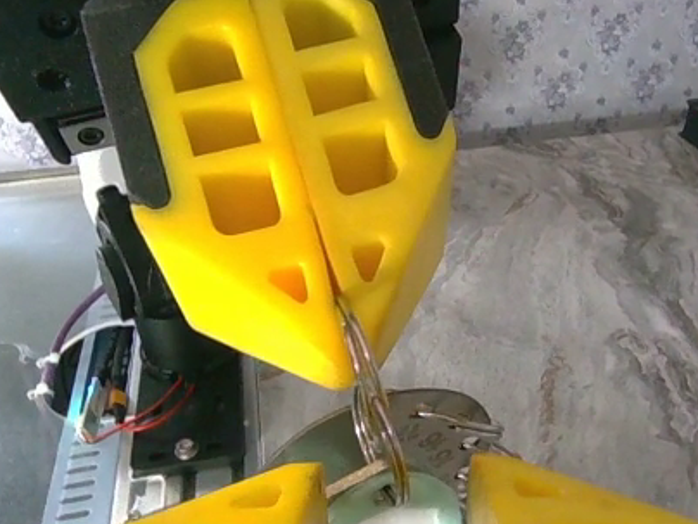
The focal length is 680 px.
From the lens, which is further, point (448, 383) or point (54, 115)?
point (448, 383)

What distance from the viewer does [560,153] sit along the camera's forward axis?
71.8cm

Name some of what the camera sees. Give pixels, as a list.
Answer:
- flat silvery key (432, 417)
- keyring (370, 391)

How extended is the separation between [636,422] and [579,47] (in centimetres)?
47.0

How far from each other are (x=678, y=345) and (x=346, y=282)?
465 millimetres

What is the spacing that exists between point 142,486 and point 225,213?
0.37 meters

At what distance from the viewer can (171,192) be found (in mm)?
101

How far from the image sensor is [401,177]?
103 millimetres

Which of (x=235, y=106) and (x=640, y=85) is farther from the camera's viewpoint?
(x=640, y=85)

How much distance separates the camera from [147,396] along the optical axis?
47.2 cm

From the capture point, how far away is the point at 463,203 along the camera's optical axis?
65.2cm

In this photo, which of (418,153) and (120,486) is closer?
(418,153)

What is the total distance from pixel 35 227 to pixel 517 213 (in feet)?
1.50

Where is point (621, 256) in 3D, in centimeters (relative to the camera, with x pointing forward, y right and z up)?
(57.4, 23.7, 0.4)

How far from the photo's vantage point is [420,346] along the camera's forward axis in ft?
1.65

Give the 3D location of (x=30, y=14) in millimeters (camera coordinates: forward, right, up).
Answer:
(124, -58, 45)

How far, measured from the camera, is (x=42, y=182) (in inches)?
28.06

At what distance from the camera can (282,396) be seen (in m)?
0.47
